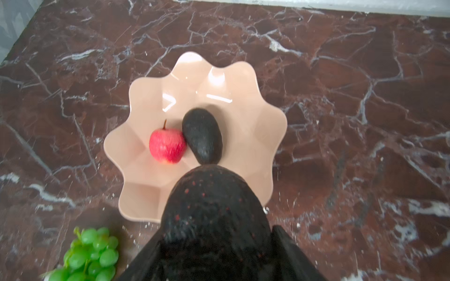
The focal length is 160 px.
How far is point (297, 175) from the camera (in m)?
0.25
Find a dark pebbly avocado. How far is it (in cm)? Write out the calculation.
Pixel: (202, 133)
Opposite edges: (187, 143), (219, 129)
Span in pixels = √((219 − 187)² + (143 − 129)²) = 35 px
Actual span ≈ 5.1 cm
Depth = focal length × actual span / span in pixels = 160 × 5.1 / 35 = 23.3 cm
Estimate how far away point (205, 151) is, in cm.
22.6
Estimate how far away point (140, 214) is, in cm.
20.6
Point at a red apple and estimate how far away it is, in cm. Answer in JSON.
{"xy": [167, 142], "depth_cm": 22.6}
